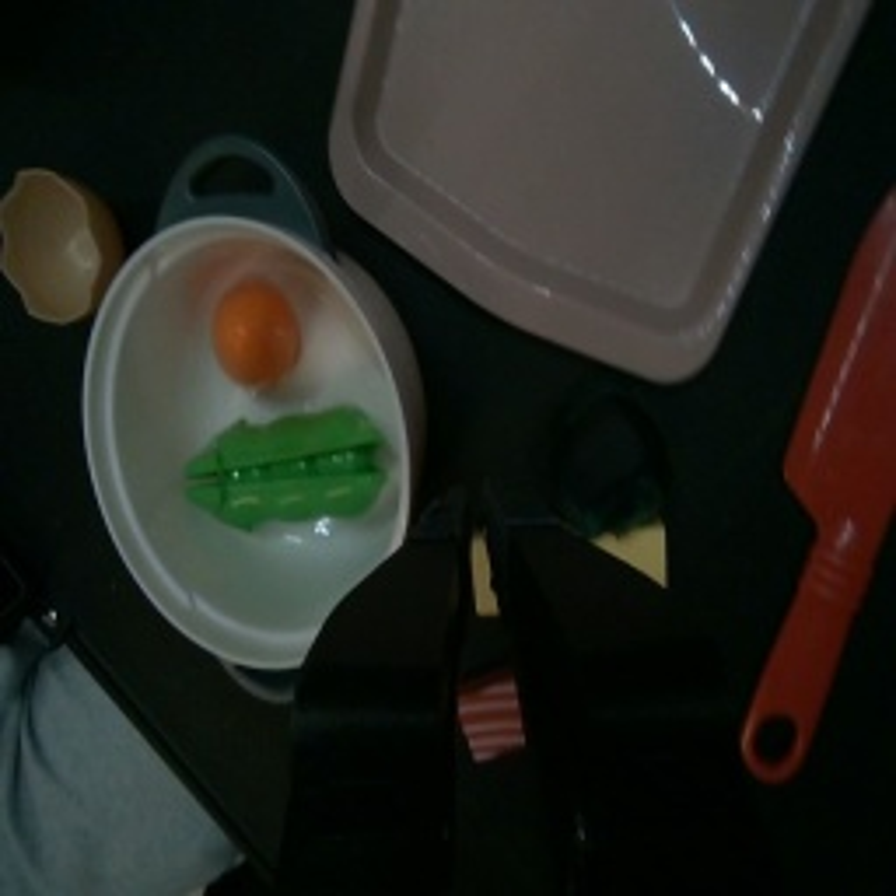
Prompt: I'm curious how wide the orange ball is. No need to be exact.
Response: 0.03 m

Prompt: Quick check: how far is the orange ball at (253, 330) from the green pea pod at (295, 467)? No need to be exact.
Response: 0.04 m

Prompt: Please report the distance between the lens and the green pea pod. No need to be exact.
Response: 0.21 m

